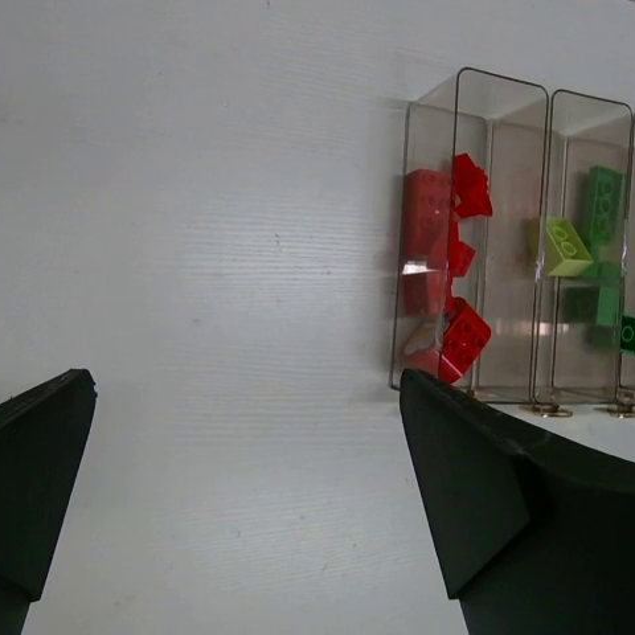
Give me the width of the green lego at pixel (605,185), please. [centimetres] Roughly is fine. Just about 3 centimetres.
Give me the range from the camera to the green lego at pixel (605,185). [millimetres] 440 millimetres, roughly.
